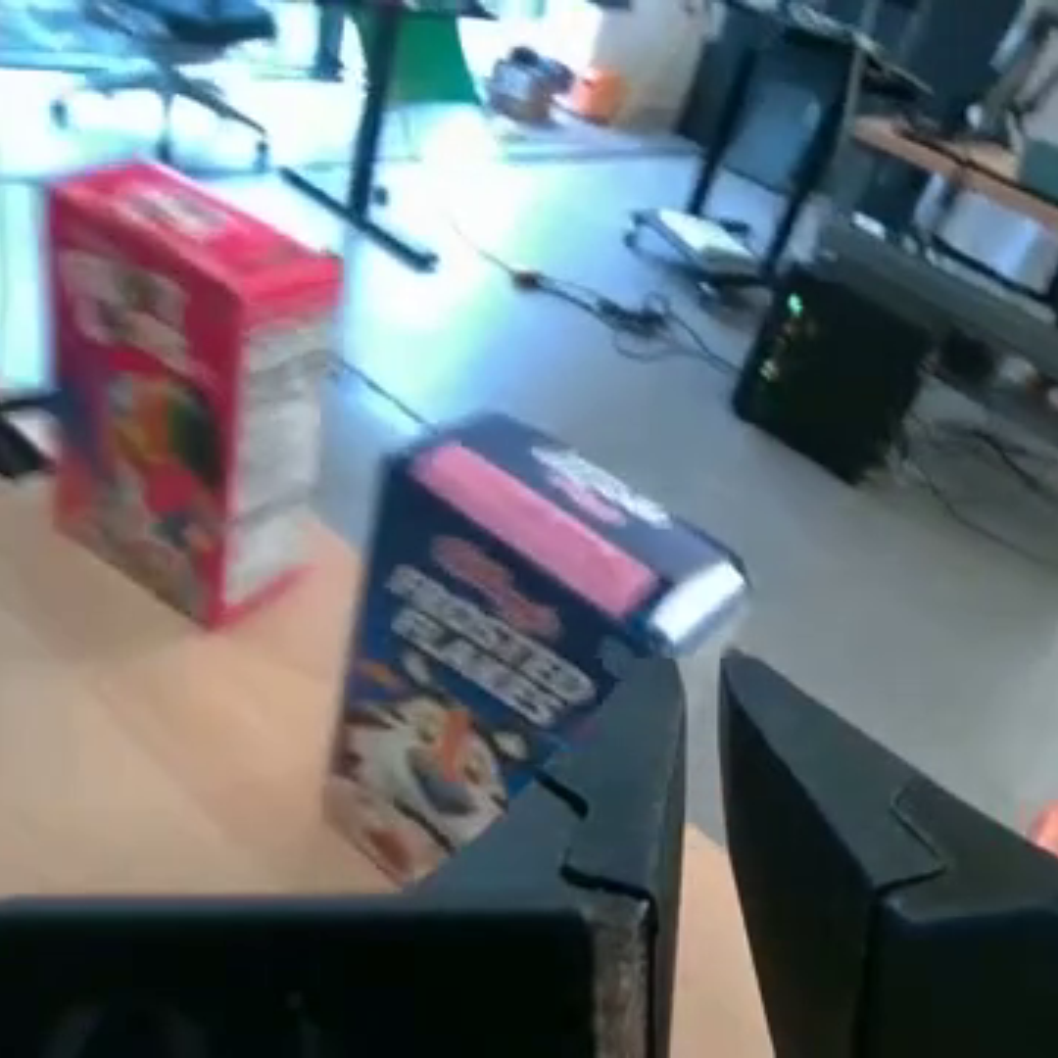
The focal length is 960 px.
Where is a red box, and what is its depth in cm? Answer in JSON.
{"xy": [195, 295], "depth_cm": 24.6}
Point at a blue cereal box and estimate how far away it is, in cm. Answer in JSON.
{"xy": [539, 583], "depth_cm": 18.4}
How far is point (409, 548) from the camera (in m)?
0.201
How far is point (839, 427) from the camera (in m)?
2.715
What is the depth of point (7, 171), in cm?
263.7
